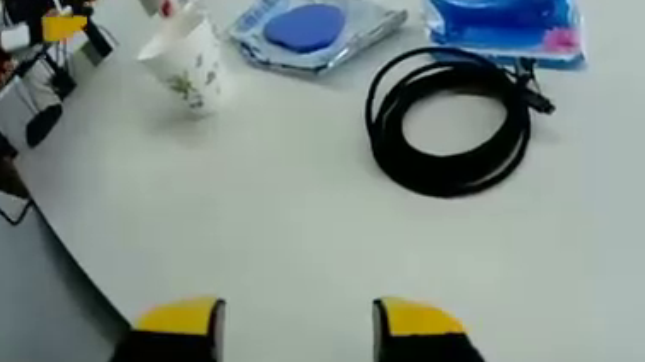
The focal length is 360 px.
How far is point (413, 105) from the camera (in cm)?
24.2
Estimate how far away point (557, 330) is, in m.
0.110
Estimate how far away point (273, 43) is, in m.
0.378
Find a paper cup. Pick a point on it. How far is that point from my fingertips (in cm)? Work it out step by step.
Where the fingertips would meet: pixel (322, 290), depth: about 12.8 cm
Paper cup: pixel (181, 55), depth: about 28.9 cm
Ahead = object depth - fingertip depth = 28.9 - 12.8 = 16.1 cm
Right of the fingertips: about -10.6 cm
Down from the fingertips: about -13.1 cm
Straight-line distance = sqrt(ahead^2 + right^2 + down^2) = sqrt(16.1^2 + (-10.6)^2 + (-13.1)^2) = 23.3 cm
